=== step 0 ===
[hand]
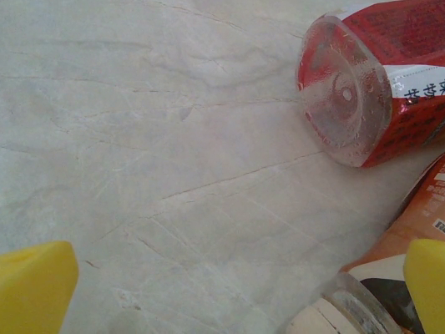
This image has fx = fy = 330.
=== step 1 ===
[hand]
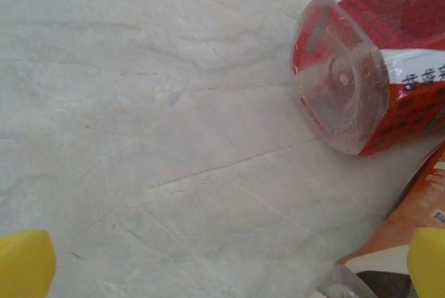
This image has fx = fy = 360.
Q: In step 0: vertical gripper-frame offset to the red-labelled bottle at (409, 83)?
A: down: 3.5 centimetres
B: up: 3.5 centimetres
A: B
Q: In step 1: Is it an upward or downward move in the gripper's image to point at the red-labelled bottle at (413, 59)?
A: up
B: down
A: A
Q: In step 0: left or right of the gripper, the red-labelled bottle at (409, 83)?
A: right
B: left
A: A
